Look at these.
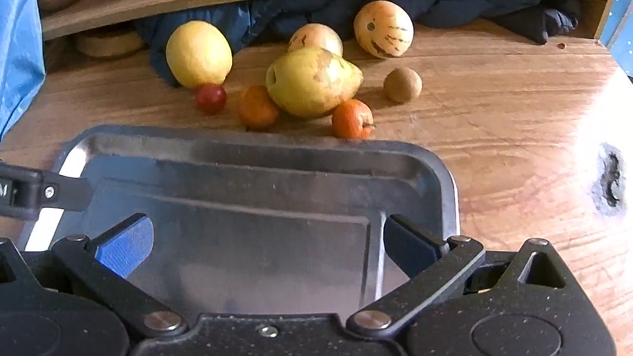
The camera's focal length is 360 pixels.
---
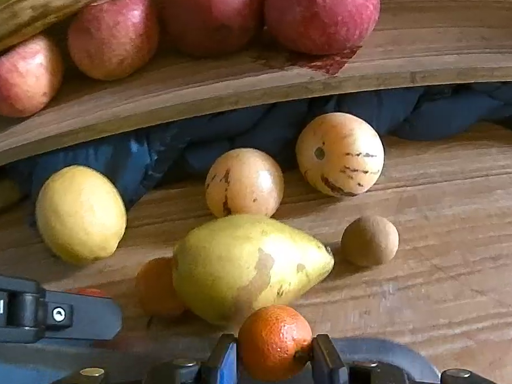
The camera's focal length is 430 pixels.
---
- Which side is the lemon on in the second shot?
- Left.
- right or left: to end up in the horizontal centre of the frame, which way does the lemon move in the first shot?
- Right.
